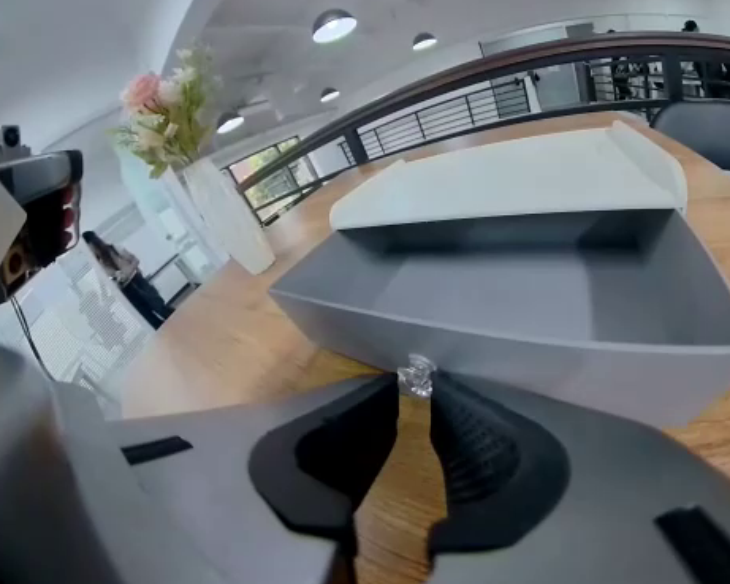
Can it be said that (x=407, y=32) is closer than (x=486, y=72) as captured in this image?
No

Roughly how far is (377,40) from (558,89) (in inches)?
177.40

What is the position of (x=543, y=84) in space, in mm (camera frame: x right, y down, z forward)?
(4164, -4989, 3424)

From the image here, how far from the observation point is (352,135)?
99.1 cm

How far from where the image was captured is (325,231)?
0.471 m

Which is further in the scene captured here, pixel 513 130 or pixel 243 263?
pixel 513 130

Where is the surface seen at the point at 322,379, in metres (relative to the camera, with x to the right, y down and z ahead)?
(-0.036, 0.071, 0.198)

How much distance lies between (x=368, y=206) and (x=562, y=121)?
2.306ft

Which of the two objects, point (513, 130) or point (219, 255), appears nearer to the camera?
point (513, 130)

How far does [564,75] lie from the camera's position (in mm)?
2968

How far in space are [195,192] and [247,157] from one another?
6.259 metres

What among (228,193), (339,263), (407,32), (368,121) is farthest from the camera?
(407,32)

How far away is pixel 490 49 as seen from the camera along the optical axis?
3.403m

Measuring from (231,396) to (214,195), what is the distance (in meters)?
0.303

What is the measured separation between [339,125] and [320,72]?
5457 mm

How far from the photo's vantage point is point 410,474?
114 mm

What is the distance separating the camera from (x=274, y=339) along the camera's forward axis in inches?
10.84

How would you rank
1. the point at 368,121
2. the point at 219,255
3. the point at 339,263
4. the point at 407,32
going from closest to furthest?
the point at 339,263 < the point at 368,121 < the point at 219,255 < the point at 407,32

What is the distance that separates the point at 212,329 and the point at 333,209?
309mm

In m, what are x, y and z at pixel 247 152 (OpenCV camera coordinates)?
(-2.945, -3.202, 5.039)

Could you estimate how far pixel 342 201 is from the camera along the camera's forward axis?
0.695ft

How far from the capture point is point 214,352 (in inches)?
12.70

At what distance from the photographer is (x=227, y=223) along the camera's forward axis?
0.380 metres
